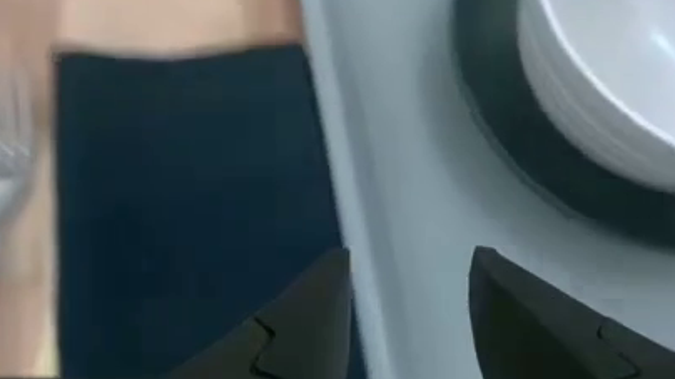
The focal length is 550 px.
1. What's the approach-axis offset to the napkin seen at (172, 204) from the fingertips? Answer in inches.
I'd say 4 in.
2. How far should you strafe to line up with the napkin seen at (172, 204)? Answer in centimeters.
About 9 cm to the left.
